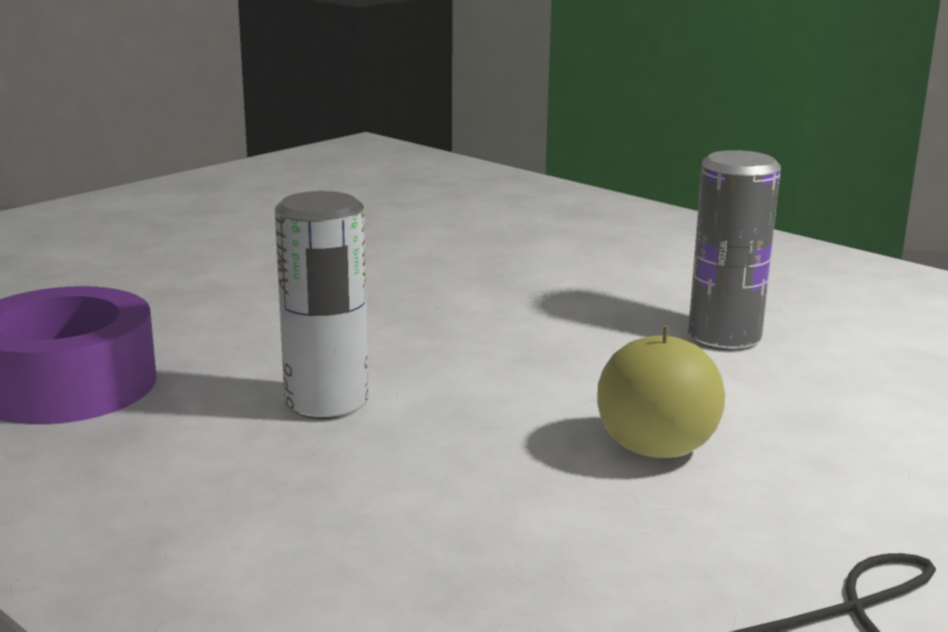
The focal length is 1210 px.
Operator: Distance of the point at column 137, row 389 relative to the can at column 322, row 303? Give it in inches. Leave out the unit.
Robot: 5.7
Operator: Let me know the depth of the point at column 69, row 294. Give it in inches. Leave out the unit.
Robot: 32.0
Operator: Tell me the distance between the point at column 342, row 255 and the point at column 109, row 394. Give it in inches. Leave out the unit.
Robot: 6.9
